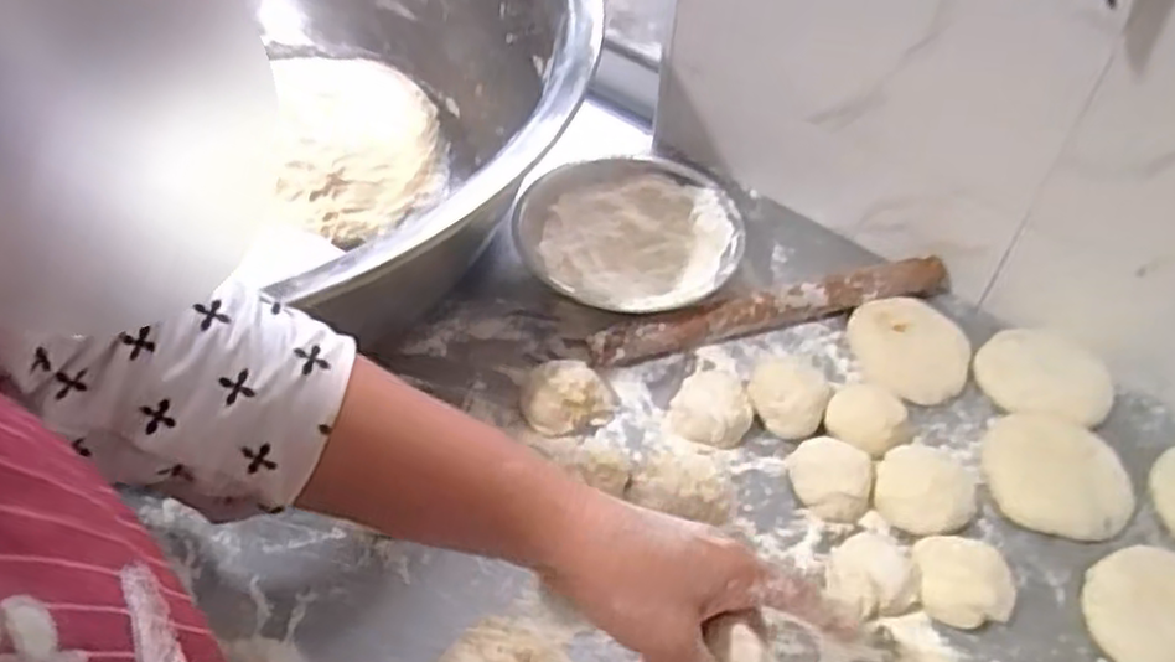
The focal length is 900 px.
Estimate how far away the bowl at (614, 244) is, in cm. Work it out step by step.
Opposite edges: (510, 234), (746, 234)
True size ≈ 18.7 cm
Size in the image = 746 - 510 = 236 px
Distance from the camera = focal length * true size / size in the image = 900 * 18.7 / 236 = 71.3 cm
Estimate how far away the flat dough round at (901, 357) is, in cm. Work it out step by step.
Opposite edges: (850, 351), (972, 351)
True size ≈ 9.2 cm
Size in the image = 972 - 850 = 122 px
Distance from the camera = focal length * true size / size in the image = 900 * 9.2 / 122 = 67.9 cm
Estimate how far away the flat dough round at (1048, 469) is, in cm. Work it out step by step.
Opposite edges: (983, 473), (1128, 474)
True size ≈ 9.7 cm
Size in the image = sqrt((1128 - 983)^2 + (474 - 473)^2) = 145 px
Distance from the camera = focal length * true size / size in the image = 900 * 9.7 / 145 = 60.2 cm
